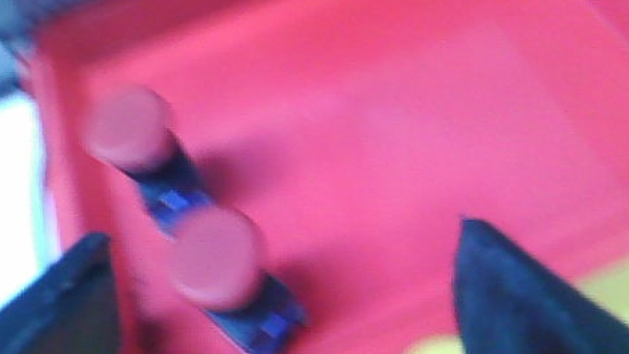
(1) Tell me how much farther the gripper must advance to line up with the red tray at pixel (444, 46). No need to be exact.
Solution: ~26 centimeters.
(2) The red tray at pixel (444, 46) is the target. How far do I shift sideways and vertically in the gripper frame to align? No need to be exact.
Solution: Right: 9 centimeters, then down: 3 centimeters.
